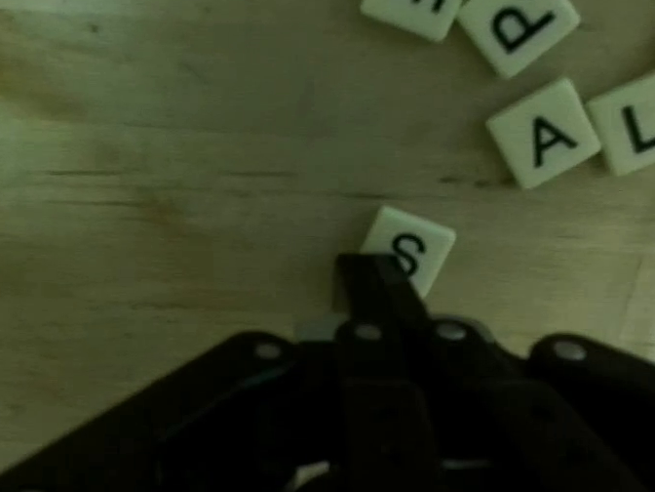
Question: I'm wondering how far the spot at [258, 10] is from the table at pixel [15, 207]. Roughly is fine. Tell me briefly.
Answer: Approximately 75 mm.

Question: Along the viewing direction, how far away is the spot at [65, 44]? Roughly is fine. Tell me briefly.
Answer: It's roughly 152 mm from the lens.

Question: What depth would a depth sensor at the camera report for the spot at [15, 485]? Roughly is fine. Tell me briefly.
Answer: About 85 mm.

